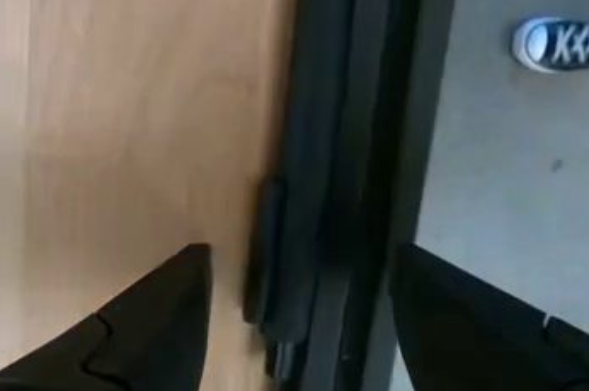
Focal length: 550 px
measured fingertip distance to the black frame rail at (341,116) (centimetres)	3.2
